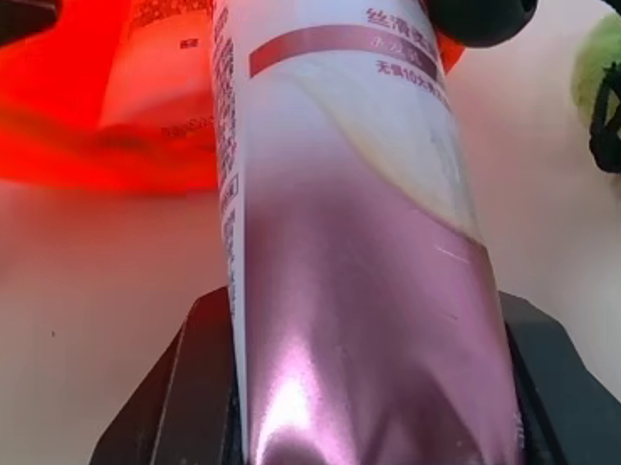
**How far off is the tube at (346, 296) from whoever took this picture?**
64 mm

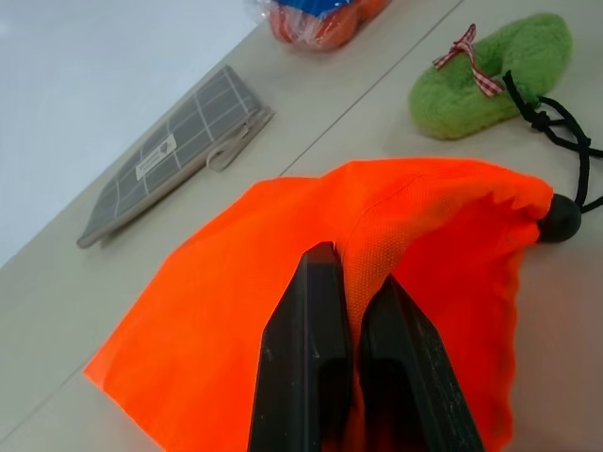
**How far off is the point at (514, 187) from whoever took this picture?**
94 mm

